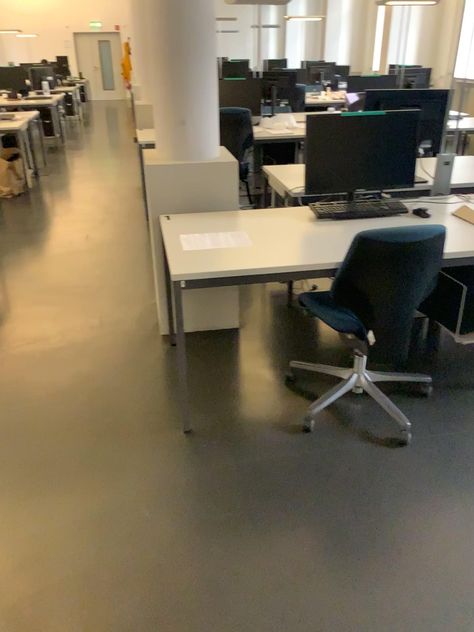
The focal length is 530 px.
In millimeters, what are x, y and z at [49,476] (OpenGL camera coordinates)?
(-714, -640, -2014)

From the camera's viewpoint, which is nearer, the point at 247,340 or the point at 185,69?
the point at 185,69

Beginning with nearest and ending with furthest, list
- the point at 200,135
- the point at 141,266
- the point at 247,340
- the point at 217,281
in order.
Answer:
the point at 217,281 → the point at 200,135 → the point at 247,340 → the point at 141,266

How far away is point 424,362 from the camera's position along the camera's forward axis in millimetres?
2617

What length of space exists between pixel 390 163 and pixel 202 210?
952 millimetres

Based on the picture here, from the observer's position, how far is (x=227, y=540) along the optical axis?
1.74 meters

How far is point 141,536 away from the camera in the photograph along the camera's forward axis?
176 centimetres

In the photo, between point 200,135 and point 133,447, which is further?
point 200,135

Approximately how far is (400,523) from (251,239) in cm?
124

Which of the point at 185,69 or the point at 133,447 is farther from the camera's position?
the point at 185,69

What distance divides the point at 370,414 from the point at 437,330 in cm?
73

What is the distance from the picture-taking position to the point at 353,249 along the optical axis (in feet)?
6.35

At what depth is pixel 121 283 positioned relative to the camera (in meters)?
3.70

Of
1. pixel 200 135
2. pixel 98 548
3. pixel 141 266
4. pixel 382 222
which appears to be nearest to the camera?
pixel 98 548

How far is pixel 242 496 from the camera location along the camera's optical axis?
191 cm

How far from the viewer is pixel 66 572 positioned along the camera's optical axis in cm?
164

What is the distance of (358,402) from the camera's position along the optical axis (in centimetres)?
241

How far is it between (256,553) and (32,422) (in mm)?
1180

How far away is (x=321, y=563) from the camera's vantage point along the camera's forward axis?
166 centimetres

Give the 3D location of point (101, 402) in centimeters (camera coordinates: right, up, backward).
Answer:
(-62, -43, -244)

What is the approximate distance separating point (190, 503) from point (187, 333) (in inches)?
48.0

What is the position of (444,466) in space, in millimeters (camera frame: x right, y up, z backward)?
(810, -612, -2047)

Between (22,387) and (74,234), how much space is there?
2413 mm
